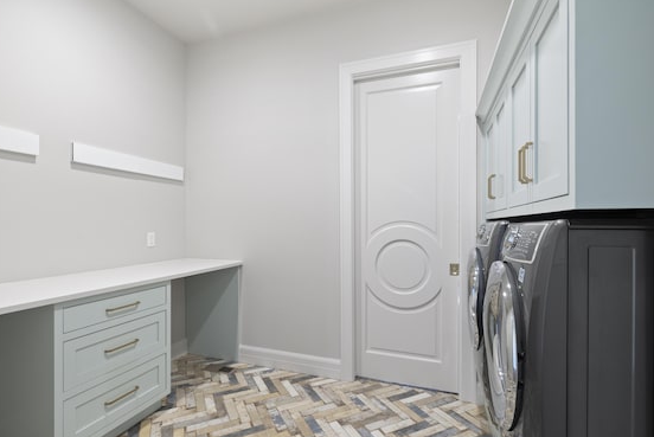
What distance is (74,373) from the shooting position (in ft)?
5.16

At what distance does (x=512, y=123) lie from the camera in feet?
4.83

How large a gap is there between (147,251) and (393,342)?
189 centimetres

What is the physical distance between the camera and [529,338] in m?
0.88

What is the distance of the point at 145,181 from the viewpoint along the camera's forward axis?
2705 mm

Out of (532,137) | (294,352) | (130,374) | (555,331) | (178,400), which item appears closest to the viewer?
(555,331)

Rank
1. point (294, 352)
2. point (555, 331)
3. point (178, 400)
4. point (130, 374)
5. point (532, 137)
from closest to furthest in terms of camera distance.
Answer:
point (555, 331)
point (532, 137)
point (130, 374)
point (178, 400)
point (294, 352)

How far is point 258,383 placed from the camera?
2.48m

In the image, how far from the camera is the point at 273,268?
9.11 ft

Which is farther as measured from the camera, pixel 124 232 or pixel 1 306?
pixel 124 232

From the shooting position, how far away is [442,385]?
238 cm

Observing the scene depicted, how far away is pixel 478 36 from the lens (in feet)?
7.44

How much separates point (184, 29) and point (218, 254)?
5.82 feet

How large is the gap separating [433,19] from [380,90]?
1.70ft

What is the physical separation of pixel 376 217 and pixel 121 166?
68.9 inches

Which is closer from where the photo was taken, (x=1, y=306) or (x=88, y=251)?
(x=1, y=306)

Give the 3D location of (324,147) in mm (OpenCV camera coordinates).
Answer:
(-21, -499, 2625)

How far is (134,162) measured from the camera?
2587 millimetres

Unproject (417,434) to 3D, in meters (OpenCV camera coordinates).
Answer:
(0.47, 1.12, 1.90)

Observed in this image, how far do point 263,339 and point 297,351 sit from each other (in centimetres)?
30

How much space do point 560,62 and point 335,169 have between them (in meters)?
1.72

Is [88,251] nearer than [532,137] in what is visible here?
No

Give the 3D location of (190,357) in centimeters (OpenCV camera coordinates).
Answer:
(-111, 113, 297)
